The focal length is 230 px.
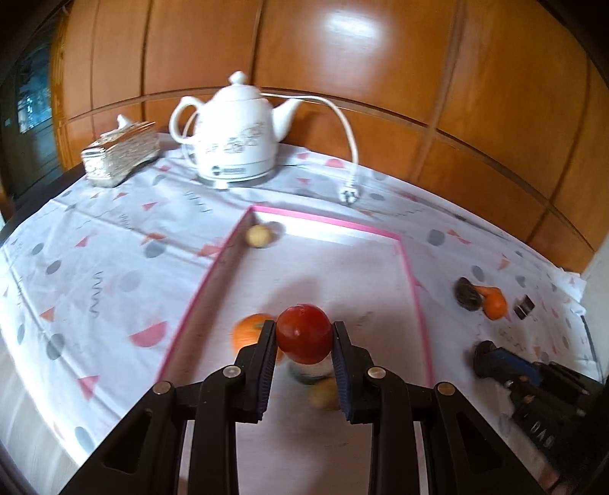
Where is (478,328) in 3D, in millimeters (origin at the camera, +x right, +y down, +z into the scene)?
(224, 80, 227)

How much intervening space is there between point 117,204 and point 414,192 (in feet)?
1.86

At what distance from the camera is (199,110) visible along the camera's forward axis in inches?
11.80

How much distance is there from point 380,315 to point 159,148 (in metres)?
0.58

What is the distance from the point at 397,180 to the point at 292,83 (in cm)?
29.3

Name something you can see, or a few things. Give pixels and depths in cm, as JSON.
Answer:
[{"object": "pink-rimmed tray", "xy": [323, 221], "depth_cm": 27.4}, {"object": "red tomato", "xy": [303, 333], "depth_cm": 10.4}, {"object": "white teapot kettle", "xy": [232, 129], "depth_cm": 29.6}, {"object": "tissue box", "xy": [120, 154], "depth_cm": 32.6}, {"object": "small yellowish fruit", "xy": [259, 235], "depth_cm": 24.7}]

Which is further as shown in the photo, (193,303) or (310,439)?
(193,303)

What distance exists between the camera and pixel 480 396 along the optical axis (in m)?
0.16

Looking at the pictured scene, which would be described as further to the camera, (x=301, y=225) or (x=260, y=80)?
(x=260, y=80)

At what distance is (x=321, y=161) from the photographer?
0.42 metres

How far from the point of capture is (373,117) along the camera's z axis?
14.82 inches

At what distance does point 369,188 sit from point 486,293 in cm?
28.9

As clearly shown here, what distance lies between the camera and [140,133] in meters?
0.36

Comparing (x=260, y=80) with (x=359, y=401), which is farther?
(x=260, y=80)

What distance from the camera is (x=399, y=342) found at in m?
0.19

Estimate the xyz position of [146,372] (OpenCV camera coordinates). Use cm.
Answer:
(-12.3, 8.4, 14.1)

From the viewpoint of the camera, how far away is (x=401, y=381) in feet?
0.23

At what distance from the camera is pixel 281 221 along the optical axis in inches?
10.97
